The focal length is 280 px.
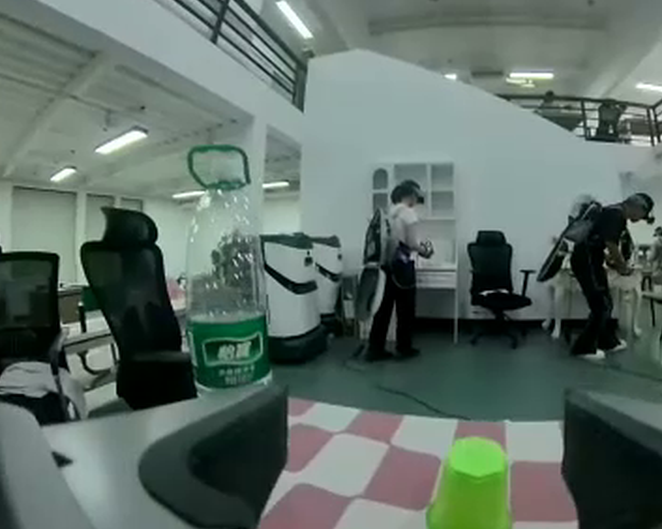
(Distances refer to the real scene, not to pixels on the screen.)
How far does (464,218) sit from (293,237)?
1.80m

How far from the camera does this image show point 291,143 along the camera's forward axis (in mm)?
3742

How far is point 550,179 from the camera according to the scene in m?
2.46

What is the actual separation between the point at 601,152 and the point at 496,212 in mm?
1603

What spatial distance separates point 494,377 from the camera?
1780 mm

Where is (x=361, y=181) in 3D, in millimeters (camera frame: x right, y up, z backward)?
(330, 995, -3319)

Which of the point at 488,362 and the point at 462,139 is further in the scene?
the point at 462,139

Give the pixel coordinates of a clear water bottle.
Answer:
(225, 291)

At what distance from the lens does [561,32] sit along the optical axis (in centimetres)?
366.7

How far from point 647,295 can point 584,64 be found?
6676mm

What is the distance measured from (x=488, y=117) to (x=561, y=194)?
1.25 metres

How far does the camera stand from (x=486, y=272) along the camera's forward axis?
8.688 ft

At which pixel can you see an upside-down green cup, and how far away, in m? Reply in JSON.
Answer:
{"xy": [473, 499], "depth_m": 0.152}

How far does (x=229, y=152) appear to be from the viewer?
285 millimetres

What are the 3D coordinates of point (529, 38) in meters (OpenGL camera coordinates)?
(4.074, 5.214, -4.240)

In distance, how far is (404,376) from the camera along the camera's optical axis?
2.03 m

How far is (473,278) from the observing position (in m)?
2.65

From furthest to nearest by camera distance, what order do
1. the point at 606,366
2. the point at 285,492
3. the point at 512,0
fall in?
the point at 512,0 → the point at 606,366 → the point at 285,492

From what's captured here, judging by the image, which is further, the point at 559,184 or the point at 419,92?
the point at 419,92
